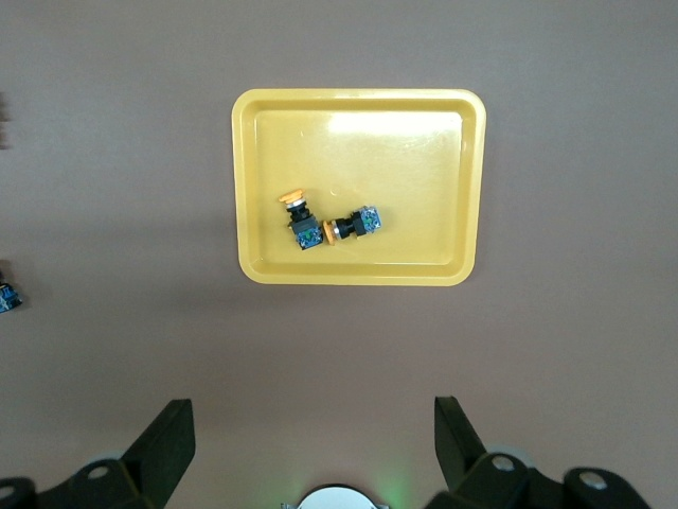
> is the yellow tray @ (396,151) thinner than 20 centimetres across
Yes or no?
No
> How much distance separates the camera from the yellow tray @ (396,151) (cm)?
56.6 centimetres
